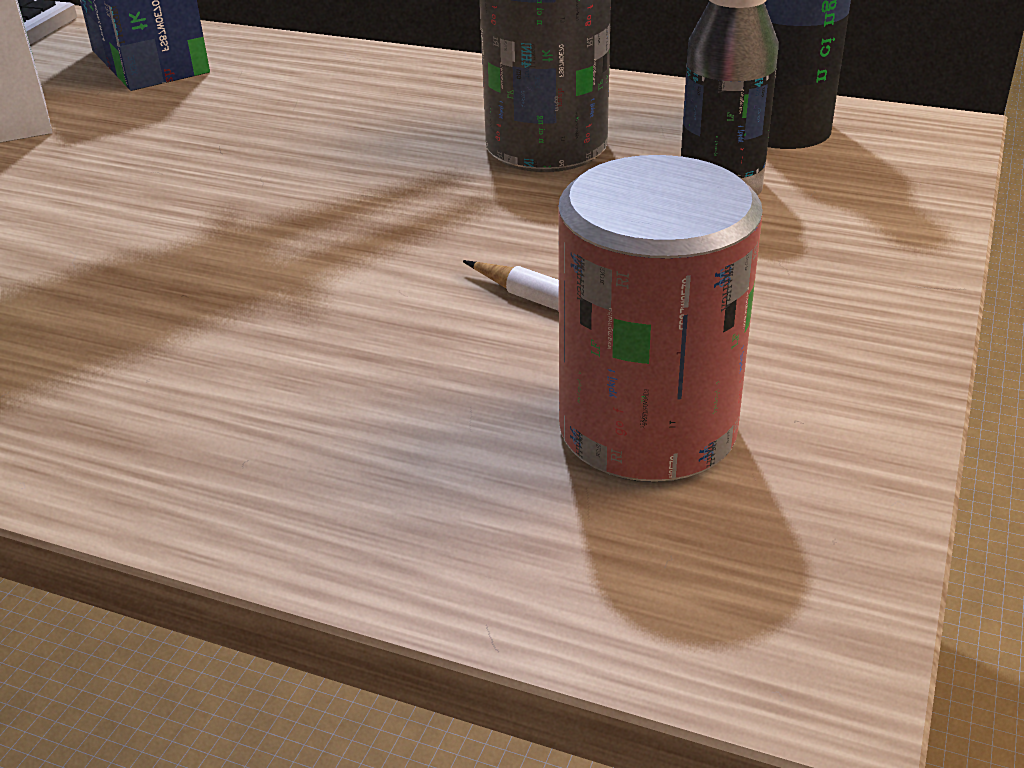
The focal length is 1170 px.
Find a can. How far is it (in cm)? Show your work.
Position in the image: (654, 314)
Edge pixels: (660, 155), (660, 481)
Apparent size = 481 − 155 = 326 px
Physical size ≈ 12.6 cm
Distance = focal length × physical size / apparent size = 1170 × 12.6 / 326 = 45.2 cm
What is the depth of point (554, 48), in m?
0.639
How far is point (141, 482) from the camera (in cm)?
47.3
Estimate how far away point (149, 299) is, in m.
0.586
